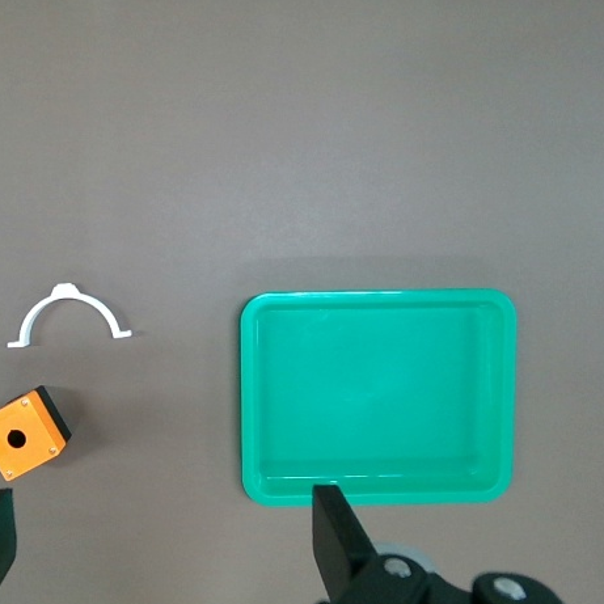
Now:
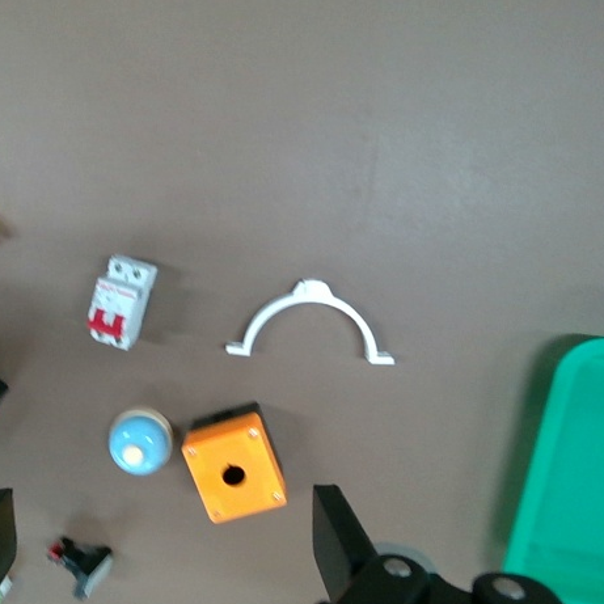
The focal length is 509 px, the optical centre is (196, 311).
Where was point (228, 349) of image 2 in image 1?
[9, 344]
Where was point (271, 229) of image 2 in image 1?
[30, 251]
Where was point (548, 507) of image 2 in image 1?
[270, 429]
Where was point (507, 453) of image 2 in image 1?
[233, 393]
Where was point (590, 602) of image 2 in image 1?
[307, 493]
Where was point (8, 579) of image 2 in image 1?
out of view
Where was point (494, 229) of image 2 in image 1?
[185, 229]
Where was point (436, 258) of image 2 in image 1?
[150, 255]
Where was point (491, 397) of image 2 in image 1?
[212, 351]
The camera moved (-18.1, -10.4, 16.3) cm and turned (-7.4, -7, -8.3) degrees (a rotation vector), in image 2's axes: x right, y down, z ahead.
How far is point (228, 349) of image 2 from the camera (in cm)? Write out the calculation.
Match in image 1: (9, 344)
Lens distortion: small
Without the rotation = (9, 344) rotated by (7.4, 7, 8.3) degrees = (78, 256)
Parallax in x = 78 - 228 = -150 px
Pixels from centre = 78 - 196 = -118 px
Depth = (focal length · move right - pixels from centre · move ahead) / parallax = (509 · (-18.1) - (-118) · 16.3) / (-150) = (-9212.9 - (-1923.4)) / (-150) = -7289.5 / (-150) = 48.6 cm
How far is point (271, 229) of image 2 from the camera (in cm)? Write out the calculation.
Match in image 1: (30, 251)
Lens distortion: small
Without the rotation = (30, 251) rotated by (7.4, 7, 8.3) degrees = (108, 167)
Parallax in x = 108 - 271 = -163 px
Pixels from centre = 108 - 196 = -88 px
Depth = (focal length · move right - pixels from centre · move ahead) / parallax = (509 · (-18.1) - (-88) · 16.3) / (-163) = (-9212.9 - (-1434.4)) / (-163) = -7778.5 / (-163) = 47.7 cm
